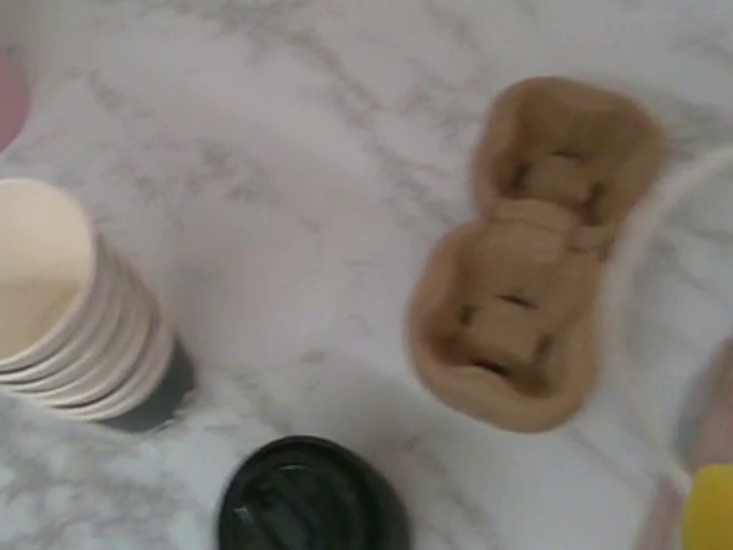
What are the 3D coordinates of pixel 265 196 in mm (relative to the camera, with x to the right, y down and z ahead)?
(-76, -59, 570)

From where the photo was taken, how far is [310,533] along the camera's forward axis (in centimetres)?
37.6

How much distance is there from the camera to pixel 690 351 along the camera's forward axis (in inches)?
19.76

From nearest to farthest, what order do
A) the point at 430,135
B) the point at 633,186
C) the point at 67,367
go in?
the point at 67,367 → the point at 633,186 → the point at 430,135

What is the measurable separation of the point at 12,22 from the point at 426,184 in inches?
16.26

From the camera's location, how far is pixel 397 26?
2.036 ft

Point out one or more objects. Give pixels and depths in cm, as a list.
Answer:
- brown two-hole cup carrier (536, 257): 45.2 cm

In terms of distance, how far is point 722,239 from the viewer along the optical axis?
1.734ft

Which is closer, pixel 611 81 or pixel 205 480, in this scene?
pixel 205 480

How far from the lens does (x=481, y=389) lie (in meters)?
0.421

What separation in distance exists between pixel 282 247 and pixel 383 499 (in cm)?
21.6

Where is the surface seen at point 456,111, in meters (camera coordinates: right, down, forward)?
(0.067, -0.124, 0.584)

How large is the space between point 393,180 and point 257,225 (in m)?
0.104

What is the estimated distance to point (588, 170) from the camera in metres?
0.510

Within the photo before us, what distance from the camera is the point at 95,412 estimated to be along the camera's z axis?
401 mm

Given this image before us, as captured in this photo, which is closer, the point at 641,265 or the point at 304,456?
the point at 304,456

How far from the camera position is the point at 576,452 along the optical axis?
0.485 meters
